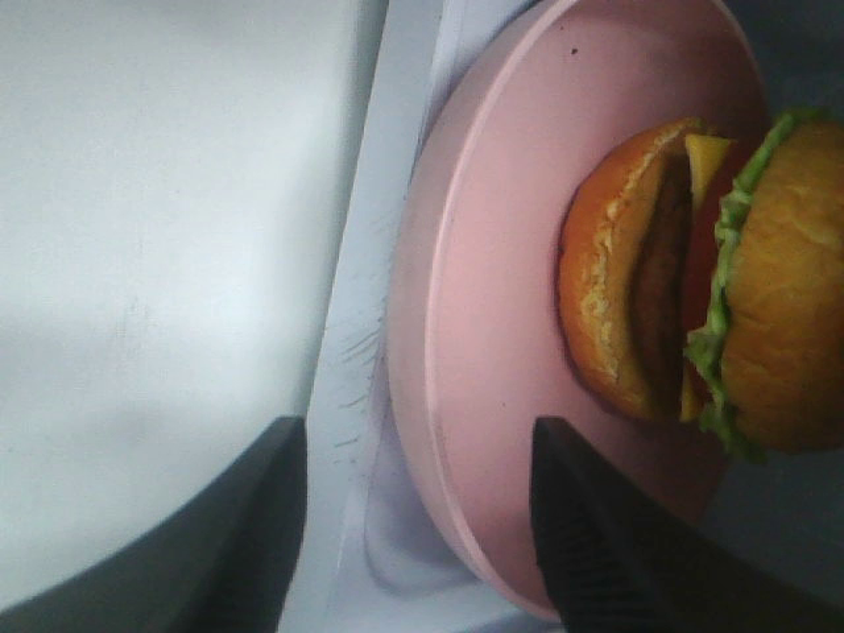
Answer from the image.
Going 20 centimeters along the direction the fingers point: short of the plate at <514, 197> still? No.
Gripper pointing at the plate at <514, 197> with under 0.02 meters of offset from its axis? No.
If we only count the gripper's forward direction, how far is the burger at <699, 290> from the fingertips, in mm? 88 millimeters from the fingertips.
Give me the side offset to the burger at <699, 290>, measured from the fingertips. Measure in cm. Approximately 8.7 centimeters right.
